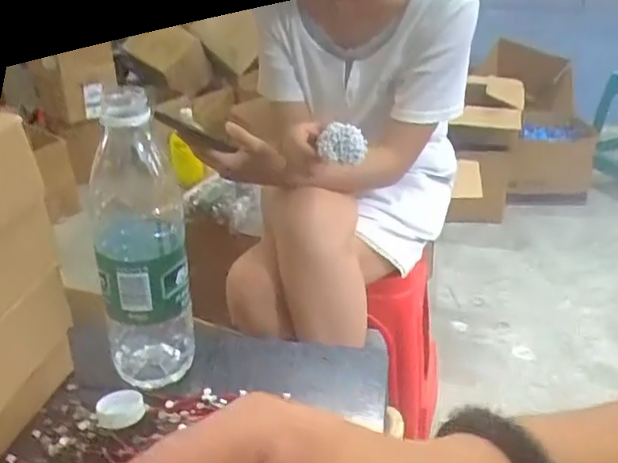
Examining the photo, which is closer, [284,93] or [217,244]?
[284,93]

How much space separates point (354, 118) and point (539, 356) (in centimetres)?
85.7

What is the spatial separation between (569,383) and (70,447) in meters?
1.288

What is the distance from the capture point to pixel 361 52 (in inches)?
37.53

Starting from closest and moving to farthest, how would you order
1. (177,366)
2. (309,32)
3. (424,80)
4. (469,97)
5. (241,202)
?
(177,366), (424,80), (309,32), (241,202), (469,97)

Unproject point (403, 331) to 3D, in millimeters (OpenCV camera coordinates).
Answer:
(178, 188, 1164)

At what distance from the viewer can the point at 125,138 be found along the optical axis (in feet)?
1.341

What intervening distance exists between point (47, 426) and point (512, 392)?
3.987 feet

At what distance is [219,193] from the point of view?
1.374 m

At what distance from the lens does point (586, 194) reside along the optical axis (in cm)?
227.4

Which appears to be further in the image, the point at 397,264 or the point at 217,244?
the point at 217,244

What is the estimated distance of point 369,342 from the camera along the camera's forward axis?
1.135 meters

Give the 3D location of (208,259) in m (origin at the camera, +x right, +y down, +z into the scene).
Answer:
(-0.242, 0.068, 1.497)

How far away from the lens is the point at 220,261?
4.898 ft

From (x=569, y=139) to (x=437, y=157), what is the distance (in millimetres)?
1372

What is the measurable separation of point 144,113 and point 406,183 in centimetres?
68.3

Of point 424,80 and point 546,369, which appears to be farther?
point 546,369

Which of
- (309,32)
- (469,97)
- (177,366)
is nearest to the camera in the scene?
(177,366)

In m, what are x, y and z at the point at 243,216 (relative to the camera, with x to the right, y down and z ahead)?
(-0.148, -0.033, 1.402)

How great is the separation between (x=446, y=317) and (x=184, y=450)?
1531mm

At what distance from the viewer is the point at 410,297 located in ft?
3.721

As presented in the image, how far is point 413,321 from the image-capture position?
3.821ft

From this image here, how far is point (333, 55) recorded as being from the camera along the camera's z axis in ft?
3.266
